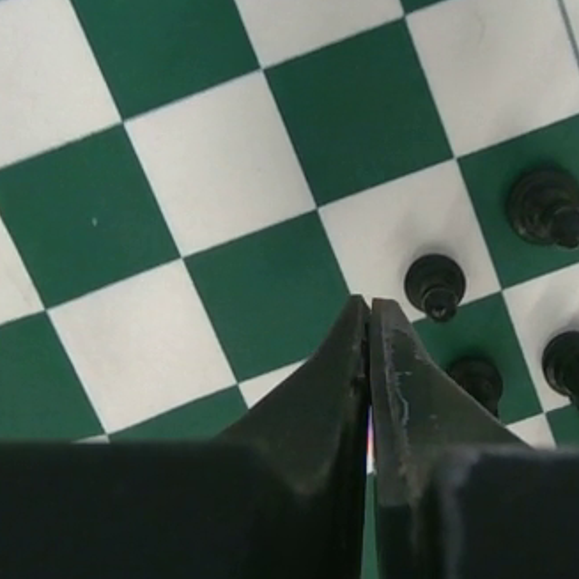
(1) How much jaw opening does the small black pawn at x=434, y=277 require?
Solution: around 15mm
(2) What's the distance between the green-and-white checked chessboard at x=101, y=59 and the small black pawn at x=434, y=277?
Solution: around 98mm
(3) From the camera, how far is the green-and-white checked chessboard at x=101, y=59?
Solution: around 185mm
